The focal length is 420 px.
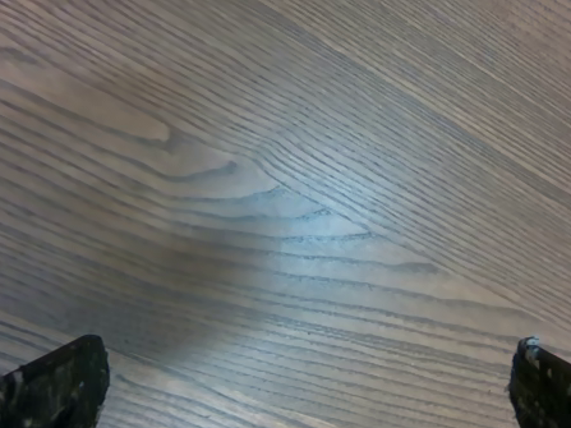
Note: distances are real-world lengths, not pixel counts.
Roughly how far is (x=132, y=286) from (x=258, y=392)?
96 mm

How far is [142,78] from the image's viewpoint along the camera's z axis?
0.23 metres

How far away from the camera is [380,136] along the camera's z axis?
25.8 centimetres

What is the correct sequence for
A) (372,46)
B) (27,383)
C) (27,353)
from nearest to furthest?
1. (27,383)
2. (27,353)
3. (372,46)

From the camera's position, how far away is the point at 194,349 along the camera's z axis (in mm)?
239

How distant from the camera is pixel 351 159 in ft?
0.83

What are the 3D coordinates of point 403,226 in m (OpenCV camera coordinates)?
(0.076, 0.008, 0.262)

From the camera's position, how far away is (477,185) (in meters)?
0.27

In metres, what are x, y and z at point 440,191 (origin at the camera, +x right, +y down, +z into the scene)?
(0.102, -0.015, 0.267)

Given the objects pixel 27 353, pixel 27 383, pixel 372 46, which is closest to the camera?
pixel 27 383

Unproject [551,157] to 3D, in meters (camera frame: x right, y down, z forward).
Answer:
(0.191, -0.041, 0.284)

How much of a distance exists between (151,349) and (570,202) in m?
0.30

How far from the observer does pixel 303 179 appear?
249 mm

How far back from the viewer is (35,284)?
22.3 centimetres

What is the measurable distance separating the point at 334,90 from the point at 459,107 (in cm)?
8.8

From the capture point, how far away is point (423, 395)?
0.880 feet

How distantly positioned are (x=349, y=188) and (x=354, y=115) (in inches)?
1.77

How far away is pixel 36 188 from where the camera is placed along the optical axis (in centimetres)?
22.2

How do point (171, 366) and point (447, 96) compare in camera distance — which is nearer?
point (171, 366)

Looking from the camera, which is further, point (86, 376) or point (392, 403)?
point (392, 403)

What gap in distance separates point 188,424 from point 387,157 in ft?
0.65

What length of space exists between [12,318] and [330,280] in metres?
0.17

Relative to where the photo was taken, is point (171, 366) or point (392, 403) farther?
point (392, 403)
